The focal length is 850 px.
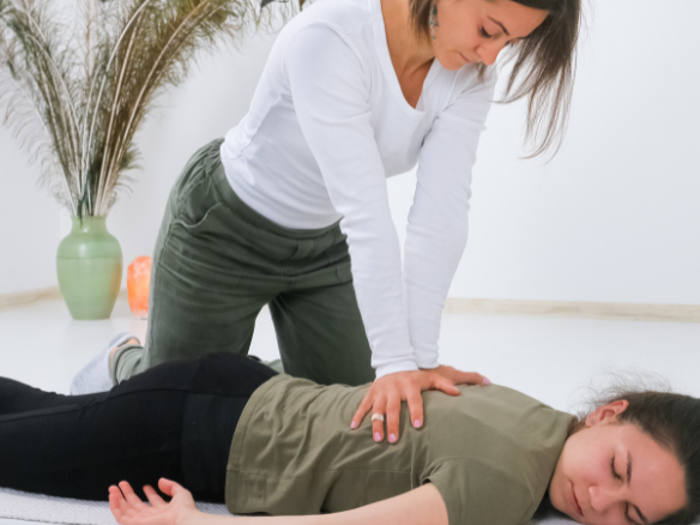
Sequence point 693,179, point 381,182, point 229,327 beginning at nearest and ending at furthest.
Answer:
point 381,182
point 229,327
point 693,179

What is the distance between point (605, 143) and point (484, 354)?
140cm

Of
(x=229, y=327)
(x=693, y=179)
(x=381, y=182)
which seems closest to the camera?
(x=381, y=182)

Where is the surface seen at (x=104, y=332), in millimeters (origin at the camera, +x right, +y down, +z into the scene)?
(-1026, 294, 3615)

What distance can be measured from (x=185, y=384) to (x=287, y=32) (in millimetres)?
564

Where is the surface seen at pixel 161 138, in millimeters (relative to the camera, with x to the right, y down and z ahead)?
(-1004, -661, 4583)

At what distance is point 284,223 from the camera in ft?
5.23

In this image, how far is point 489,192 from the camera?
161 inches

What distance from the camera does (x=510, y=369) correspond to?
271 cm

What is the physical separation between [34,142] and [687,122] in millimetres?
3166

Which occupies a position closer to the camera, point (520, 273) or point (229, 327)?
point (229, 327)

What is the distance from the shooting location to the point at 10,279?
4324mm

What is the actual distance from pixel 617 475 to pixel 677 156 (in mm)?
2938

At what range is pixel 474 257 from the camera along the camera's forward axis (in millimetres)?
4157

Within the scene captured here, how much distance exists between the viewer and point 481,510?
1099mm

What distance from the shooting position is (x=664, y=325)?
367cm

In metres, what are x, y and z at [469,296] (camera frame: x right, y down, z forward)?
(0.59, 0.17, 4.18)

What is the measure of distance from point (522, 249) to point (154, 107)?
6.36 feet

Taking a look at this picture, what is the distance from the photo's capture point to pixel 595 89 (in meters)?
3.88

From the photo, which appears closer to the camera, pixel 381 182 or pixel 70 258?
pixel 381 182

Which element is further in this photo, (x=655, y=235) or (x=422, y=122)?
(x=655, y=235)

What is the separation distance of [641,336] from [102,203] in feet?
8.16

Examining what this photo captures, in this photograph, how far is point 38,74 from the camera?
3.86 m
